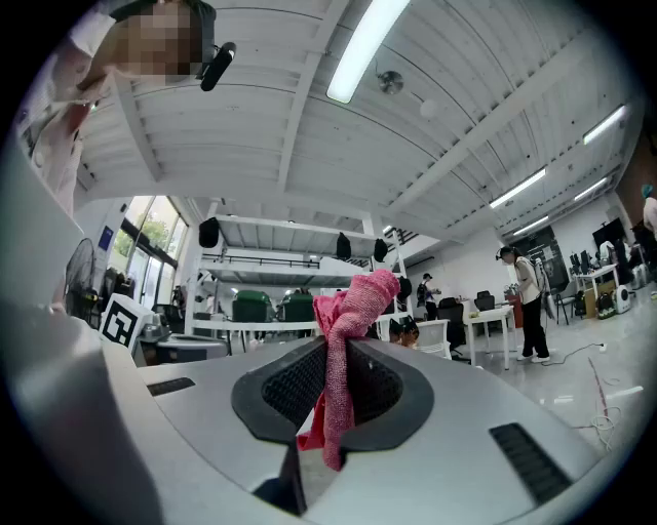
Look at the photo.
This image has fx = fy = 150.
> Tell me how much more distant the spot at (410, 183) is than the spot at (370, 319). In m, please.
About 2.1 m.
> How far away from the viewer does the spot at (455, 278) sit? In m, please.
About 4.1 m.
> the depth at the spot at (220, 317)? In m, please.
About 1.0 m.
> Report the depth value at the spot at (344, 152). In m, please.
About 1.7 m.
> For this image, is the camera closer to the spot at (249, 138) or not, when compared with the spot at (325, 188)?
Yep.
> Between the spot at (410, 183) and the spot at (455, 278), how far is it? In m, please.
About 3.6 m.
